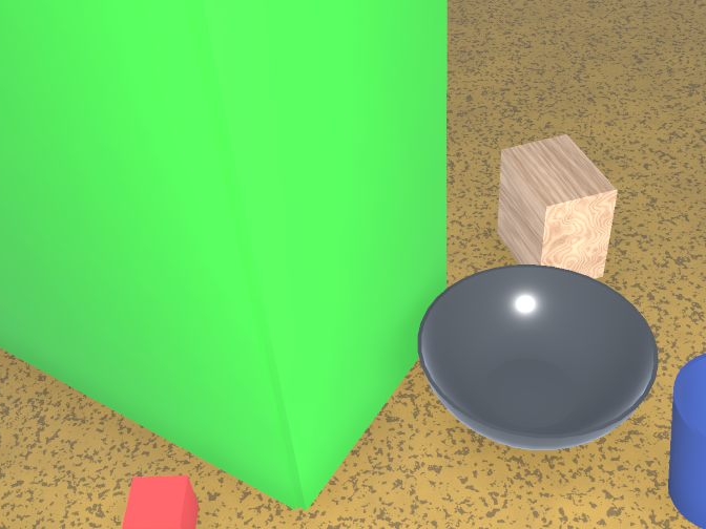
the block located at <555, 207> depth value (mm):
671
the cube located at <161, 504> depth value (mm):
556
the bowl located at <537, 356> depth value (mm):
673
point <421, 259> depth value (mm):
625
point <310, 276> depth value (mm):
487
point <556, 58> depth value (mm):
1028
